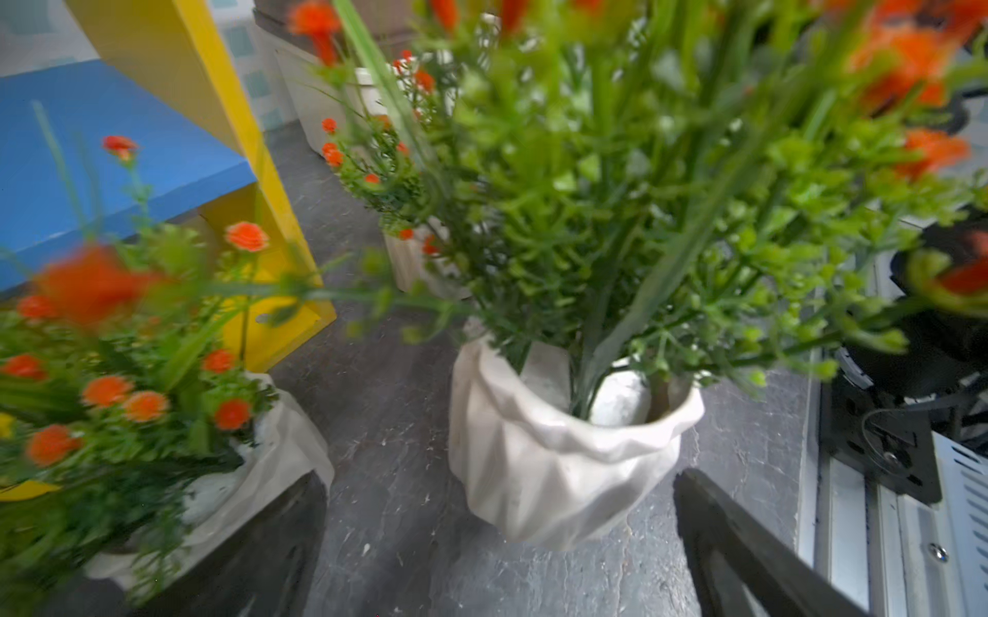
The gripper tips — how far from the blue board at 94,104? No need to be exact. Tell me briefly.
32 cm, roughly.

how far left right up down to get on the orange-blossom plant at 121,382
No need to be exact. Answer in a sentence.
Move the gripper 10 cm to the left and 3 cm up.

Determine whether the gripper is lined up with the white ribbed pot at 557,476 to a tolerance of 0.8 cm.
no

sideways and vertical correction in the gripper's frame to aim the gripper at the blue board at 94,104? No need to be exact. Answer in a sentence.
The in-plane displacement from the gripper axis to the blue board at 94,104 amounts to 25 cm to the left and 9 cm up.

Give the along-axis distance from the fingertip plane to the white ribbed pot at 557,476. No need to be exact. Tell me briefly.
About 1 cm along the axis.

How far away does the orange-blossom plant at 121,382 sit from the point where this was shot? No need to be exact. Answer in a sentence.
That's 10 cm.

